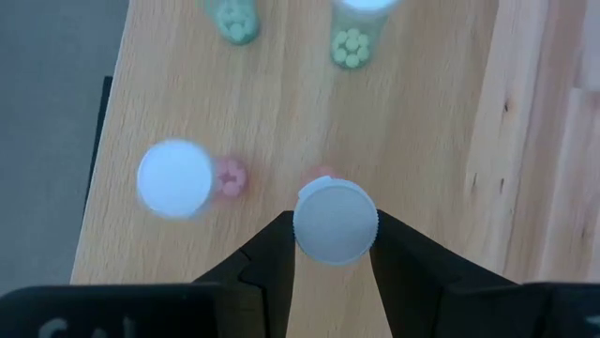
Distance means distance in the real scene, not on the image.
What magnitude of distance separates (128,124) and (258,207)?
0.274 feet

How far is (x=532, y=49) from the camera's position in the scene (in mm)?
296

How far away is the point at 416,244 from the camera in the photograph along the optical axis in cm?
7.7

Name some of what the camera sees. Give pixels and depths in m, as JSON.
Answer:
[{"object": "pink bottle", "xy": [335, 221], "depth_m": 0.091}]

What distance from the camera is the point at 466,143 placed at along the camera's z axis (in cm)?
15.5

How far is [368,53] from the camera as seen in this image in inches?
6.05

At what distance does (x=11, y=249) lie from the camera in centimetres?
117.2

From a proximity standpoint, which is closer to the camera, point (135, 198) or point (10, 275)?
point (135, 198)

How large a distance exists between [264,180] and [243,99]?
0.145ft

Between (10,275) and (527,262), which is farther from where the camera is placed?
(10,275)

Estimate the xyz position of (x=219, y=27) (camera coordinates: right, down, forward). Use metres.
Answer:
(-0.042, -0.073, 0.152)

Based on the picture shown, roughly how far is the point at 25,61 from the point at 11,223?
25.03 inches

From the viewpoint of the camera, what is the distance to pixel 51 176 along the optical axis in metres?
1.165

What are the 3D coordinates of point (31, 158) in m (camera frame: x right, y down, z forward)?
(-1.059, -0.054, 1.170)

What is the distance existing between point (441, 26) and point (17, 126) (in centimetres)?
156.9

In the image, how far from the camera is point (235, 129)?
0.161 meters

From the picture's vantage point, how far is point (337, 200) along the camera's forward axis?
0.091 metres
